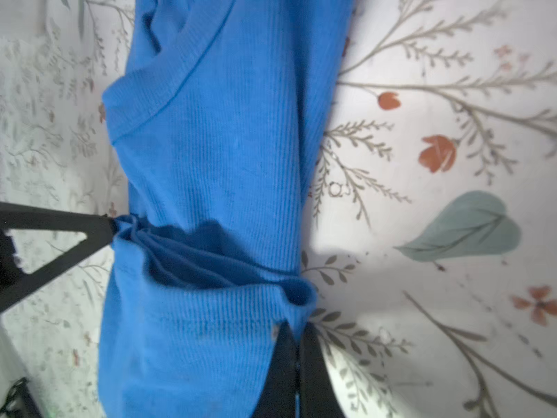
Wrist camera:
Along the viewing direction, how far away is the spot at (368, 24)?
A. 0.171 metres B. 0.083 metres
B
Along the viewing direction, how far away is the spot at (462, 109)?
A. 0.036 metres B. 0.010 metres C. 0.019 metres D. 0.069 metres
D
Along the viewing direction, how far away is the cloth at (212, 144)?
A. 0.218 metres B. 0.108 metres
B
Along the viewing direction, how far away is the spot at (260, 163)?
A. 0.096 metres B. 0.640 metres C. 0.340 metres D. 0.180 metres
A
